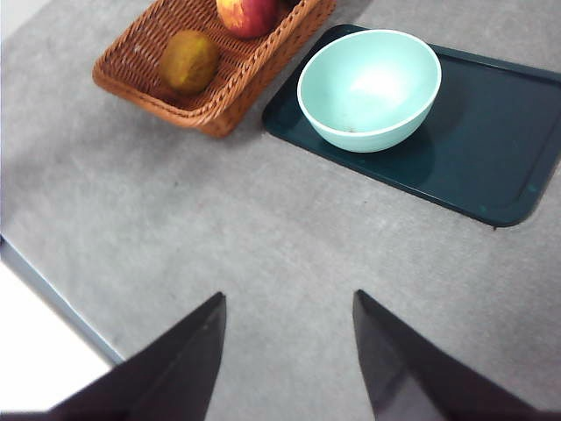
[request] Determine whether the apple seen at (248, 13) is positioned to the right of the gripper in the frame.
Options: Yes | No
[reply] No
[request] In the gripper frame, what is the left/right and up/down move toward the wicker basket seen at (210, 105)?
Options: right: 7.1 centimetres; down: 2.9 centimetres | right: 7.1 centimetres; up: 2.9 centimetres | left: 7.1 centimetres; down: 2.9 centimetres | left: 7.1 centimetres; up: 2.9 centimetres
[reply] left: 7.1 centimetres; up: 2.9 centimetres
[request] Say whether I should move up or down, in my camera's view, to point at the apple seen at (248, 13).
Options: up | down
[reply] up
